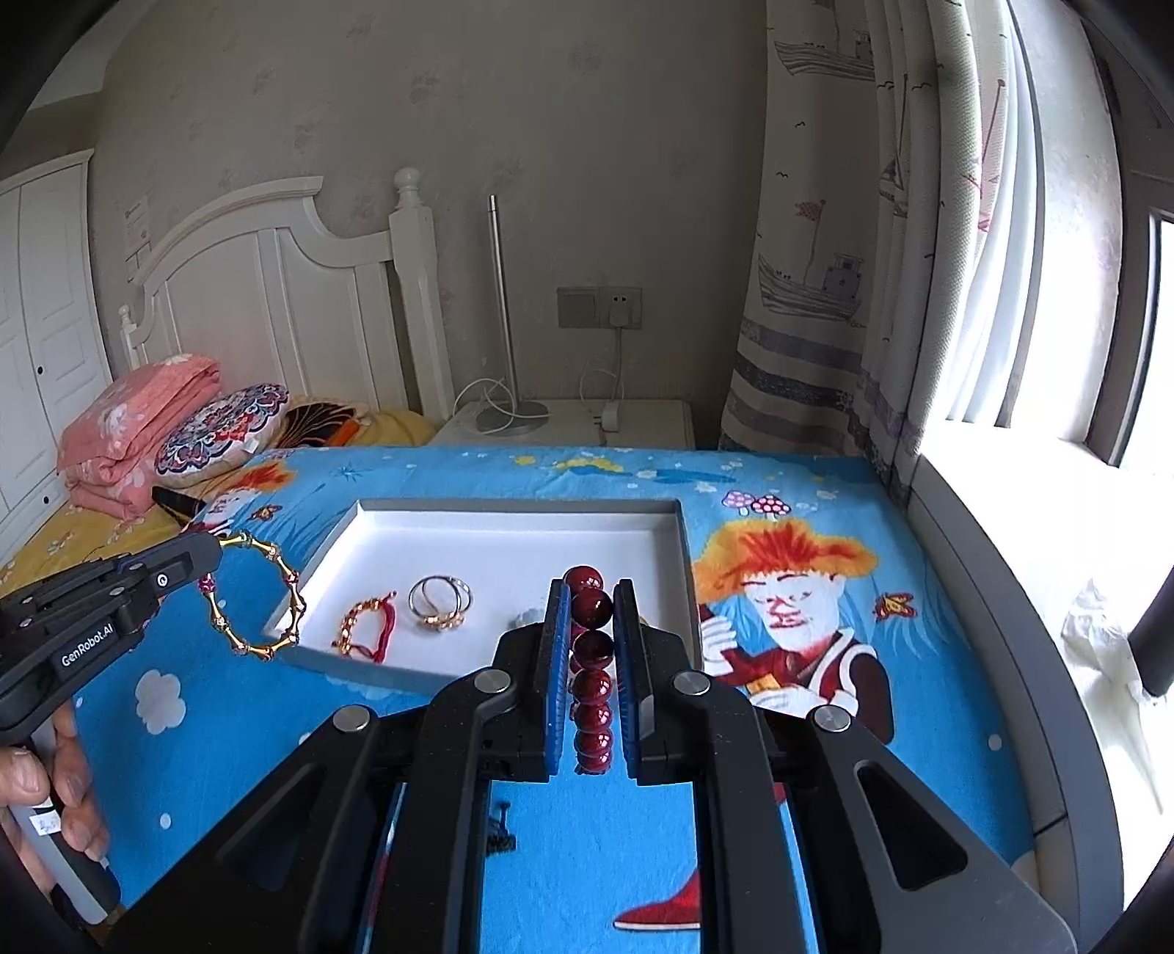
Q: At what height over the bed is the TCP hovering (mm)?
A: approximately 139 mm
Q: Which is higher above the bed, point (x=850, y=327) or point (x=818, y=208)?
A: point (x=818, y=208)
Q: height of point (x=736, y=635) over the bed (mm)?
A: approximately 0 mm
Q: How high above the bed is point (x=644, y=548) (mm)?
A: approximately 0 mm
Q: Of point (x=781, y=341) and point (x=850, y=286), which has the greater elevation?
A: point (x=850, y=286)
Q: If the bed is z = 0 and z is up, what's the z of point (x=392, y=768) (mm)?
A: approximately 174 mm
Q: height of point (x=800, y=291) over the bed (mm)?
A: approximately 152 mm
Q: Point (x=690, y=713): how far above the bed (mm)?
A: approximately 173 mm
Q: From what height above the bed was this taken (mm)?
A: approximately 242 mm
